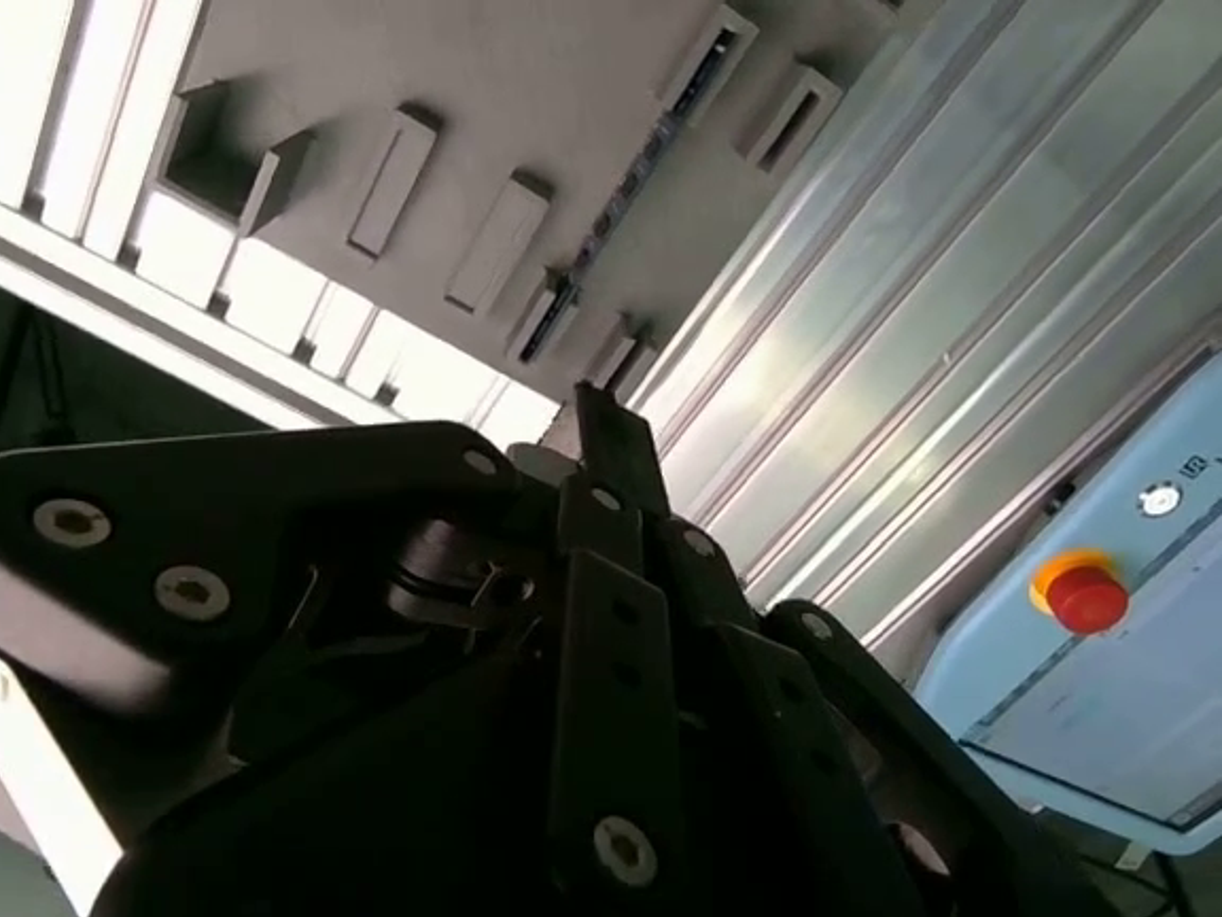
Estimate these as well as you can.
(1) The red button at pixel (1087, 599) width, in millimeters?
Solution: 28 millimeters wide.
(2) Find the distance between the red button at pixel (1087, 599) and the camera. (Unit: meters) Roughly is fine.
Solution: That's 0.35 meters.
